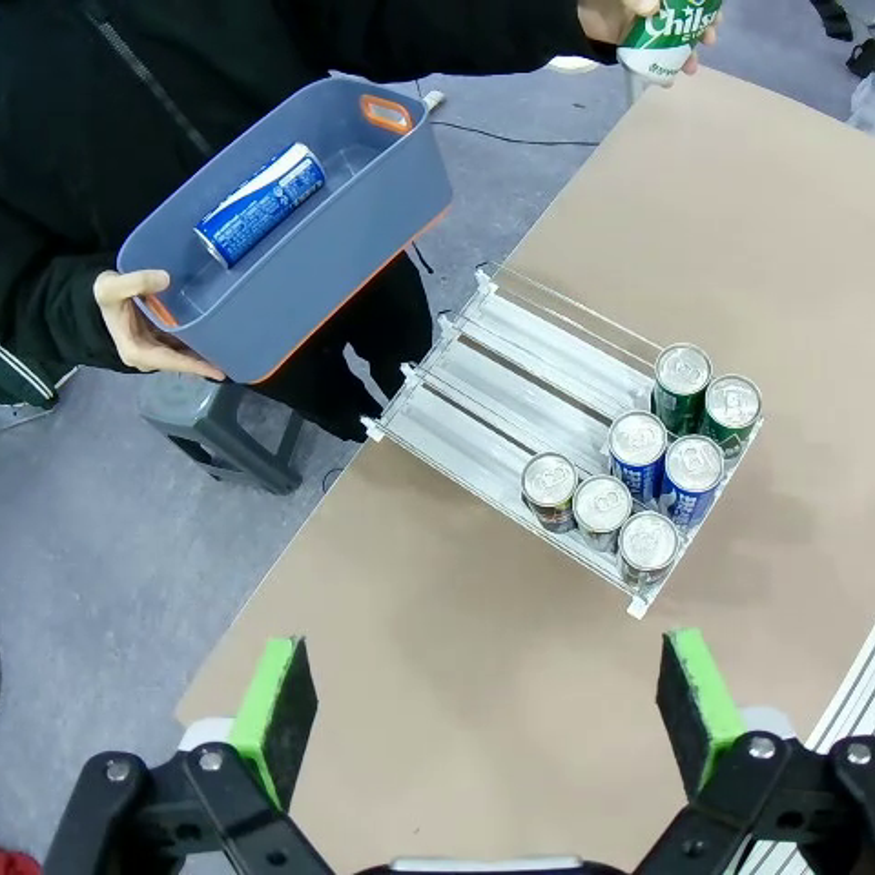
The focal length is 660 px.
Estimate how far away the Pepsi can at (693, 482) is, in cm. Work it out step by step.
Actual span ≈ 4.8 cm
Edge pixels: (664, 478), (719, 486)
Span in pixels = √((719 − 664)² + (486 − 478)²) = 56 px
Distance = focal length × actual span / span in pixels = 660 × 4.8 / 56 = 56.6 cm
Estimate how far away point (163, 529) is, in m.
1.819
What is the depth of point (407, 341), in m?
1.189
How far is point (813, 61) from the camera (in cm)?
201.4
